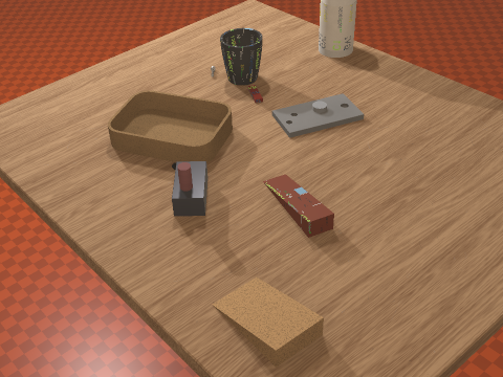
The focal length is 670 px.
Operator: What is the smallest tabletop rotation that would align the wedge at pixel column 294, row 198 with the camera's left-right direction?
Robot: 64 deg.
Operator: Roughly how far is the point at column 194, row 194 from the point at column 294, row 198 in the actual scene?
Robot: 150mm.
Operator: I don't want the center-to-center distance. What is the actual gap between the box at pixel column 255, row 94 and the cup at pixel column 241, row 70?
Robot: 16mm.
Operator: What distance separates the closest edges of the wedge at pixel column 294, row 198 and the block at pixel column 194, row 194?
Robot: 87mm.
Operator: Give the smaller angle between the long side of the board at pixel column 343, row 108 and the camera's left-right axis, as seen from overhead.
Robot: 21 deg.
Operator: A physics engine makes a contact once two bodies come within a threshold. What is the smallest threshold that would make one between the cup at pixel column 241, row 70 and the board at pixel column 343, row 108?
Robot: 115mm.
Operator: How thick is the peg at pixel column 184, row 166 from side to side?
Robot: 20mm.
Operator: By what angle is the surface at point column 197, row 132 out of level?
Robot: 0 deg.
